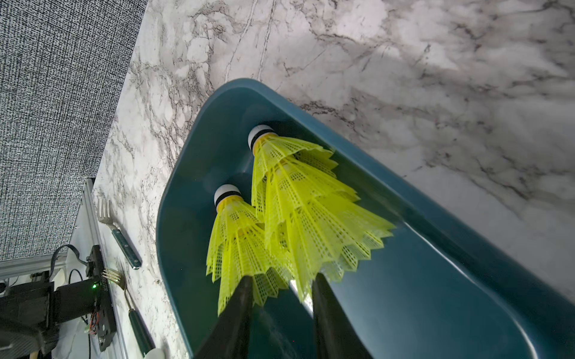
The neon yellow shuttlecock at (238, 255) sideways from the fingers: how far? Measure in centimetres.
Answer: 2.8 centimetres to the left or so.
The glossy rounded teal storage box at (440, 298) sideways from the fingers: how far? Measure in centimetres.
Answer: 8.8 centimetres to the right or so.
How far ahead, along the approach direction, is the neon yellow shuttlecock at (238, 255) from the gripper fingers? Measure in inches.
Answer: I'd say 1.3 inches.
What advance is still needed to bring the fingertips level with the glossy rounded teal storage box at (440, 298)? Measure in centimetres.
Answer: I'd say 0.9 centimetres.
